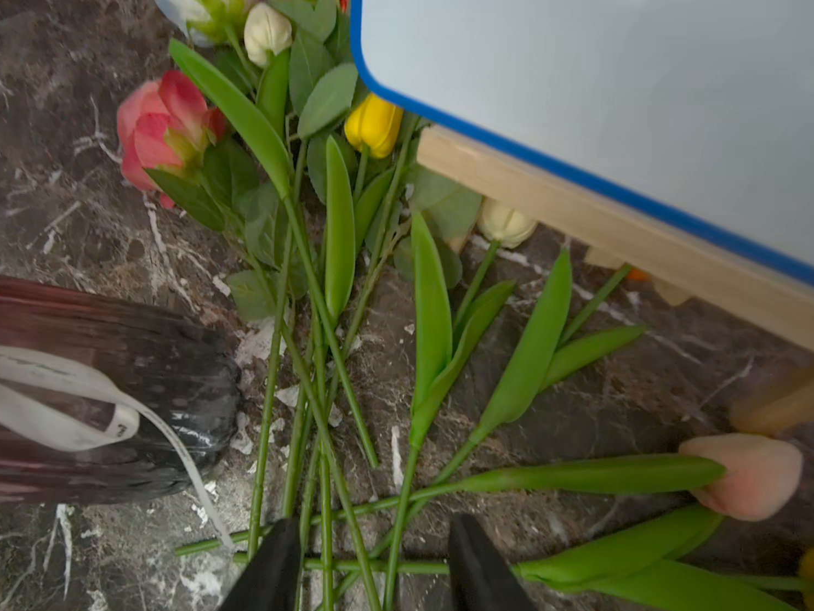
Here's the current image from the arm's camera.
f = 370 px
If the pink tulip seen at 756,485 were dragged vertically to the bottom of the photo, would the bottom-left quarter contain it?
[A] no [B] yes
A
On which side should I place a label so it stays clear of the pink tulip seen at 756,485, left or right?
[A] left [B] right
A
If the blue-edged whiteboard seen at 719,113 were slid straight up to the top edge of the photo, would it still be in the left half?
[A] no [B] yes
A
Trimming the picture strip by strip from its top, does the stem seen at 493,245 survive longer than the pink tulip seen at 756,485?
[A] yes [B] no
B
